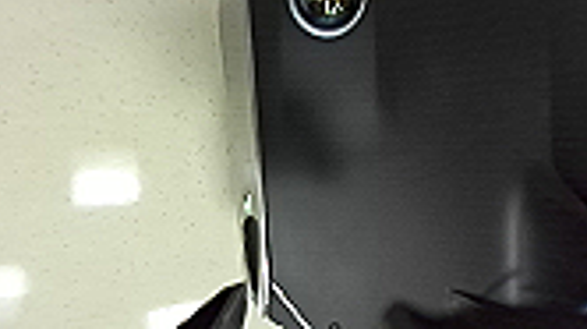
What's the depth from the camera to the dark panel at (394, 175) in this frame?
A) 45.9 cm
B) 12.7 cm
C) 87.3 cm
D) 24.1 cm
D

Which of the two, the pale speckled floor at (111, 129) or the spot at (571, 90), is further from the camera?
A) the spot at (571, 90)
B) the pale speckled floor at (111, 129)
B

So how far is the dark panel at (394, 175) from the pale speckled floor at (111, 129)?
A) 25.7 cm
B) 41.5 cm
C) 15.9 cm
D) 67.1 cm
B

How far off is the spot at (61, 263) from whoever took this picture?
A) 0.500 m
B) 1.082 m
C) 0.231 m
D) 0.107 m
A

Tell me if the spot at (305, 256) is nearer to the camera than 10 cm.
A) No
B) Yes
A

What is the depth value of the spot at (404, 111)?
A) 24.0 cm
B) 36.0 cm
A

